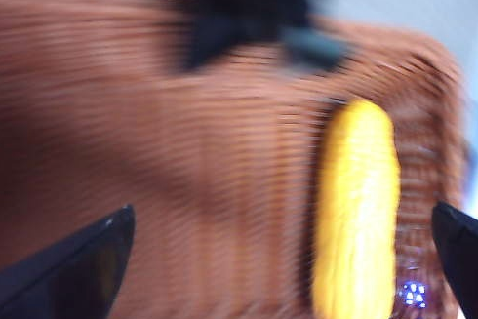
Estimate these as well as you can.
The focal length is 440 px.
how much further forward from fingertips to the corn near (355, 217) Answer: ~4.6 inches.
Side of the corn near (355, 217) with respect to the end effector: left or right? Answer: Right.
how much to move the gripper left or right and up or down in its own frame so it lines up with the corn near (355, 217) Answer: 1.7 inches to the right, 2.8 inches down.
